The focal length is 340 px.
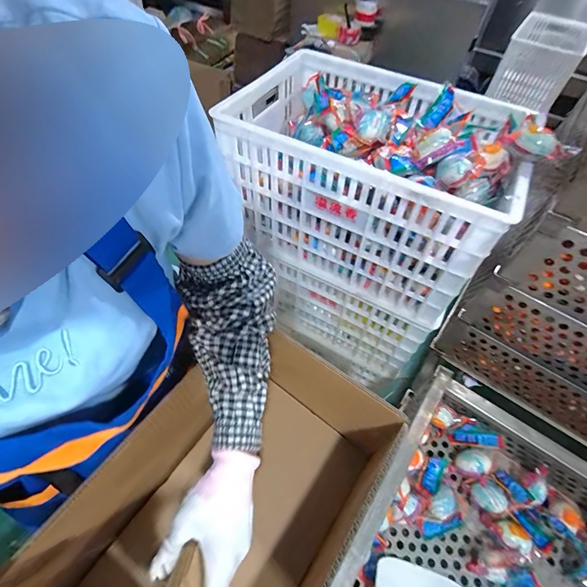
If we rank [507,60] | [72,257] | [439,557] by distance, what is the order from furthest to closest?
[507,60] > [439,557] > [72,257]

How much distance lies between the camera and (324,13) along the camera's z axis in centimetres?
128.7

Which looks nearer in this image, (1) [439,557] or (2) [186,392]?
(2) [186,392]

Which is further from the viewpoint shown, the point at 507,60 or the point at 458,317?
the point at 507,60

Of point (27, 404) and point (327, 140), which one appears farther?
point (327, 140)

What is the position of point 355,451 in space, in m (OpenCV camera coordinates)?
(0.106, 0.273, 0.579)

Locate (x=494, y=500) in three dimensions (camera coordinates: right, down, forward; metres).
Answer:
(0.335, 0.344, 0.558)

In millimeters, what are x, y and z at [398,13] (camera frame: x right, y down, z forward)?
(414, -1105, 1323)

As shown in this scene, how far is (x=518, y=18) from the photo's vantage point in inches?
65.49

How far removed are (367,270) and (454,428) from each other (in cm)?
33.5

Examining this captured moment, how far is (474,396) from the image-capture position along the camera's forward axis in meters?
0.56

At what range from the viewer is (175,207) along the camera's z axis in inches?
8.93

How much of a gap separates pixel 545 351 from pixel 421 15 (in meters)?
1.38

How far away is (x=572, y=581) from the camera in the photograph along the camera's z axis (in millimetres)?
527

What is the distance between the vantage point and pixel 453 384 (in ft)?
1.89

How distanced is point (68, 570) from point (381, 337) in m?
0.62

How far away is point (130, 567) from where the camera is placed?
0.47m

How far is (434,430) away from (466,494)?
11.0 cm

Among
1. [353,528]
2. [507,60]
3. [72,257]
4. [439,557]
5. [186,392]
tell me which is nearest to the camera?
[72,257]

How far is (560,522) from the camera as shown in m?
0.54

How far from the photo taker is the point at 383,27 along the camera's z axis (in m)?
1.37

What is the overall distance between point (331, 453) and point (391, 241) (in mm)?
378

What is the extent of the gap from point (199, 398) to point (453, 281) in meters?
0.43
